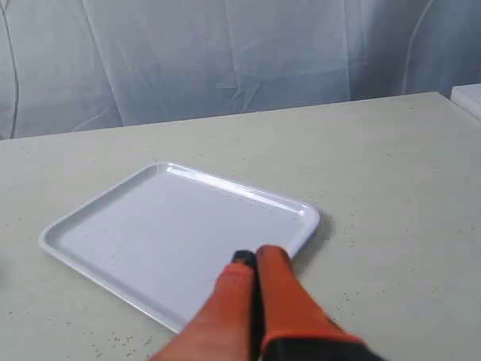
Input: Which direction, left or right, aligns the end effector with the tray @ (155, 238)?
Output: Looks like left.
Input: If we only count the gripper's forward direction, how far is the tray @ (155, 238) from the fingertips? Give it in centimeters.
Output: 27.2 cm in the pointing direction.
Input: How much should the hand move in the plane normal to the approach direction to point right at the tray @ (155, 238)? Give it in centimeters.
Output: It's 10.3 cm to the left and 13.9 cm down.
